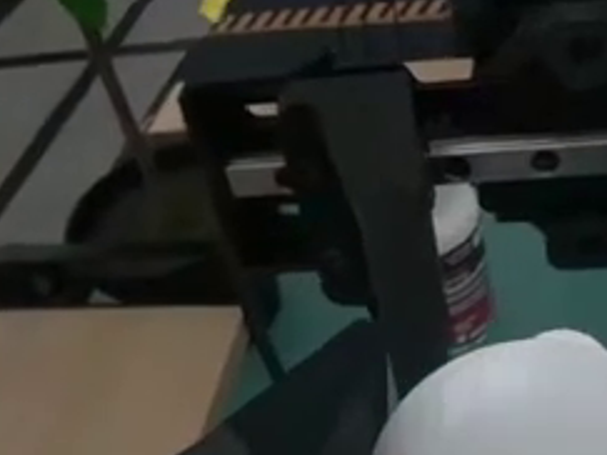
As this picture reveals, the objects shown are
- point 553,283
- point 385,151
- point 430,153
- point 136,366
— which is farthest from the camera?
point 553,283

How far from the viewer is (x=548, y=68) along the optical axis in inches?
6.90

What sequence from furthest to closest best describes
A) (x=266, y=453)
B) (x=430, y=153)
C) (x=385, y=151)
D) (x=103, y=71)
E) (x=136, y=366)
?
(x=103, y=71)
(x=136, y=366)
(x=430, y=153)
(x=385, y=151)
(x=266, y=453)

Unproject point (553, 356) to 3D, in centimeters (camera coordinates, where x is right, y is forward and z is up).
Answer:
(2.7, 8.5, -1.4)

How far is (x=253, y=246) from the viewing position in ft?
0.71

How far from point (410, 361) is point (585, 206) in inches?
3.03

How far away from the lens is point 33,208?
7.558 feet

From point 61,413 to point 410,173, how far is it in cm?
22.4

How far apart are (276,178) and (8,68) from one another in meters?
2.95

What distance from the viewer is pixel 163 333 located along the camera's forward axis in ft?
1.17

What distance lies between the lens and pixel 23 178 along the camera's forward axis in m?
2.42

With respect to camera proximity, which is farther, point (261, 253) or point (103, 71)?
point (103, 71)

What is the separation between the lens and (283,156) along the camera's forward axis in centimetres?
18.3

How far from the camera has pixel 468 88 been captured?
0.611ft

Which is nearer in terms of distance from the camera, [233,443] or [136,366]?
[233,443]

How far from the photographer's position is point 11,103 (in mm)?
2764

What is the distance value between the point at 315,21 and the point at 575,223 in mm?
2557

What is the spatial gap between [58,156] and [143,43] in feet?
1.92

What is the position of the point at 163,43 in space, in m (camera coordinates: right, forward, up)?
(-0.450, 2.815, 0.613)

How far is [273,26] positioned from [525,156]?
2.62 m

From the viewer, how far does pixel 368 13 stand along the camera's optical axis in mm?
2629

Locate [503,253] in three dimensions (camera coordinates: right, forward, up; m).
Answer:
(0.133, 0.524, -0.017)
